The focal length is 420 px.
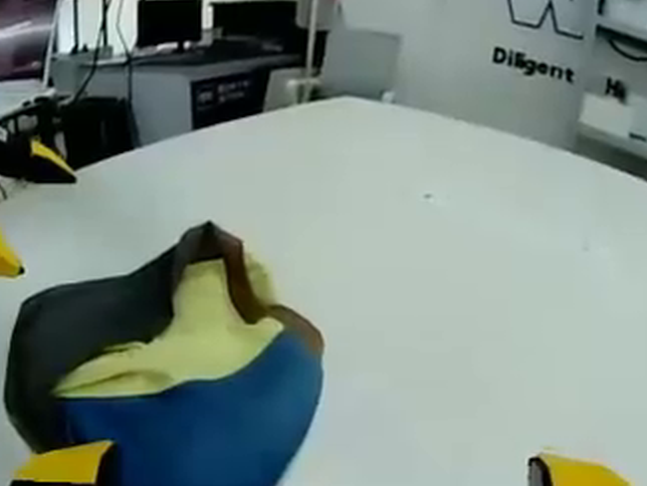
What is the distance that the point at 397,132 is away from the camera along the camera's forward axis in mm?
863

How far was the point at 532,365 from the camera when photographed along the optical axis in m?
0.288

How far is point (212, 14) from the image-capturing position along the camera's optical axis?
370.6cm

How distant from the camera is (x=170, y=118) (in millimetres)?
2187

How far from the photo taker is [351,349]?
298 mm

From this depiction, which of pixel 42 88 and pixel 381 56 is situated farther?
pixel 381 56

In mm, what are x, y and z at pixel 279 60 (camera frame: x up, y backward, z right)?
(1137, -2437, -265)

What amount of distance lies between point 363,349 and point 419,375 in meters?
0.045

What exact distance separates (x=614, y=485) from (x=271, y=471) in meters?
0.170

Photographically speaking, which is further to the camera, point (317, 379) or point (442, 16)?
point (442, 16)

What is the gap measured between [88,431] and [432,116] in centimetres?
108.3

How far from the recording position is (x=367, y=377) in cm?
27.4

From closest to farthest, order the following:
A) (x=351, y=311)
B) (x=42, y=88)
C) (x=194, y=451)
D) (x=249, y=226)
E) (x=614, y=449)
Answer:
1. (x=194, y=451)
2. (x=614, y=449)
3. (x=351, y=311)
4. (x=249, y=226)
5. (x=42, y=88)

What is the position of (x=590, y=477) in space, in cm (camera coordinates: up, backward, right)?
(-5.6, -7.6, 6.6)

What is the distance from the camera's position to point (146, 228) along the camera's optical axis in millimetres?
438

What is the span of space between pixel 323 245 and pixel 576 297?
0.267 meters

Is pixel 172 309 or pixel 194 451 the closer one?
pixel 194 451

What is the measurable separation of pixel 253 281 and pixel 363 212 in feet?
0.708

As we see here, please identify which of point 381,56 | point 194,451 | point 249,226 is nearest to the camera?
point 194,451

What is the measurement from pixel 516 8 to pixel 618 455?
2.675 metres

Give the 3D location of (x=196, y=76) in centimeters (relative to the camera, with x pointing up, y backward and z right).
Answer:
(89.8, -205.9, -67.5)

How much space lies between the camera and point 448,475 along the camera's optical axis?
0.208 m

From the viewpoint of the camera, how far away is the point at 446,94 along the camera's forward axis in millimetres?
2539
